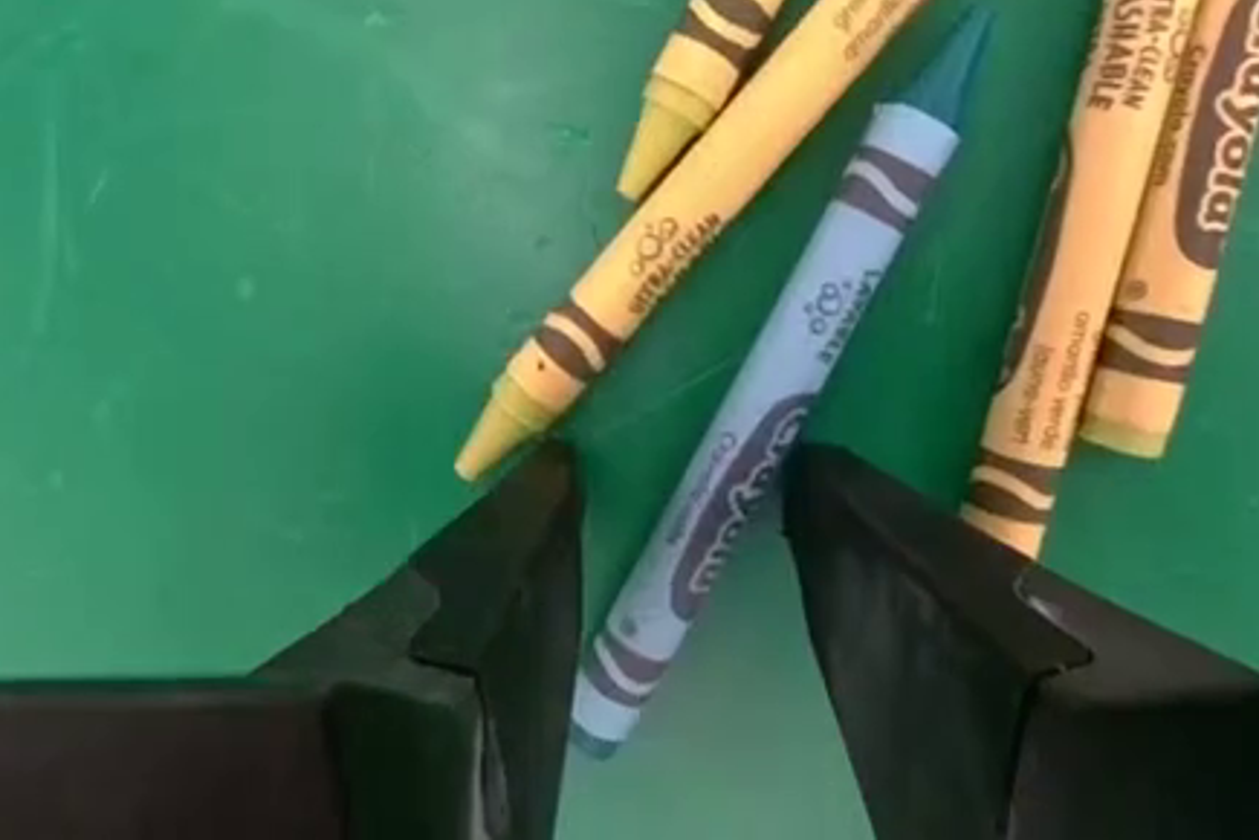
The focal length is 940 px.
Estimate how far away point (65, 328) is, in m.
0.115
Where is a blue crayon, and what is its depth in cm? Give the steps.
Location: (782, 424)
Edges: (584, 750), (977, 12)
Apparent span = √((977 - 584)² + (750 - 12)²) = 836 px
Physical span ≈ 9.2 cm
Depth = focal length × physical span / apparent span = 940 × 9.2 / 836 = 10.3 cm
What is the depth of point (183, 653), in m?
0.118
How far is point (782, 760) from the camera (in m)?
0.108
